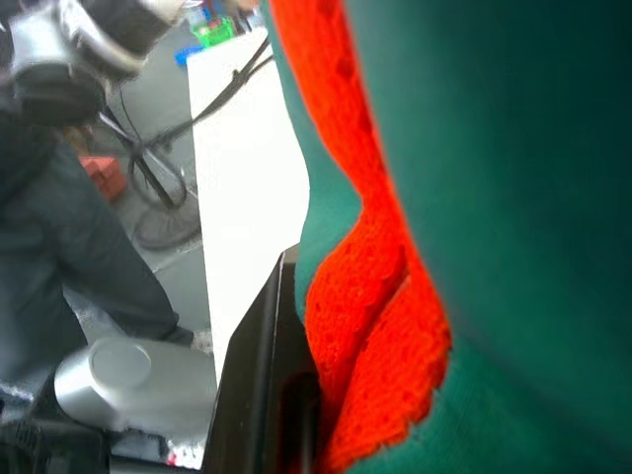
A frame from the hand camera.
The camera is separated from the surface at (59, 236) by 665 millimetres.
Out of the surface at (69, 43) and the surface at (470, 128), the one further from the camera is the surface at (69, 43).
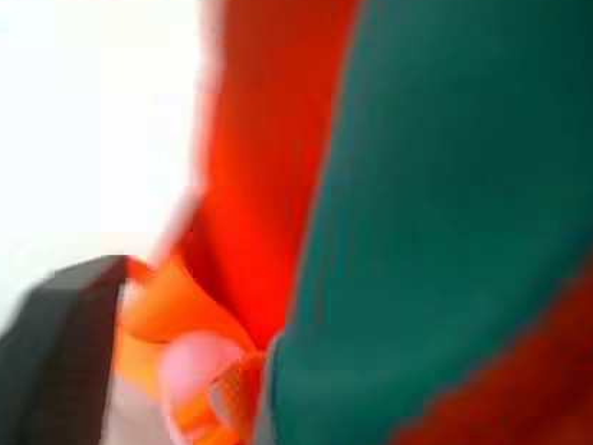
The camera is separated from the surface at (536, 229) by 52 millimetres.
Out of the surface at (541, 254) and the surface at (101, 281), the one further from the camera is the surface at (101, 281).
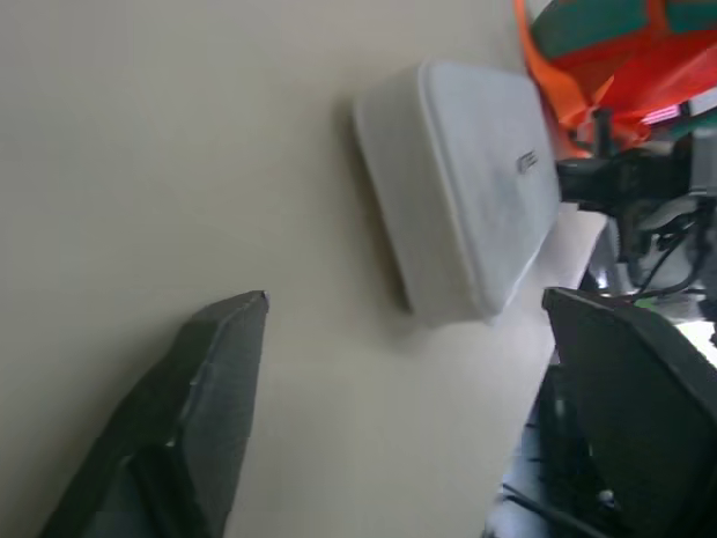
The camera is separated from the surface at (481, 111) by 146 millimetres.
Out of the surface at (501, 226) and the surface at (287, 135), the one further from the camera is the surface at (501, 226).
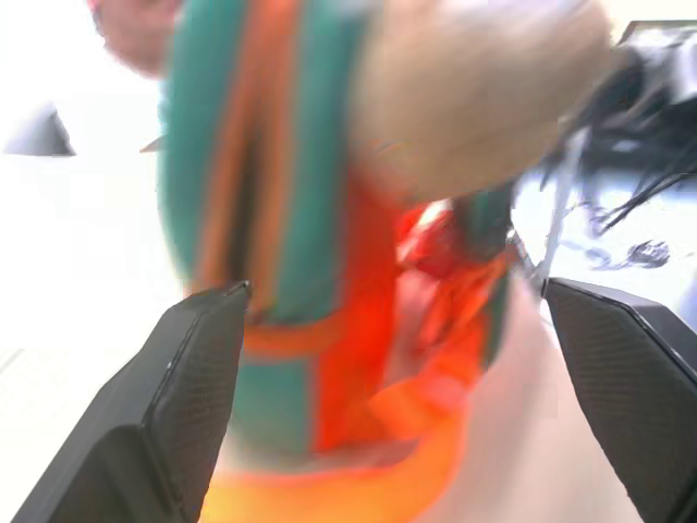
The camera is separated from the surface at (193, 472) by 68 millimetres.
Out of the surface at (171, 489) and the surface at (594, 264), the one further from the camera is the surface at (594, 264).
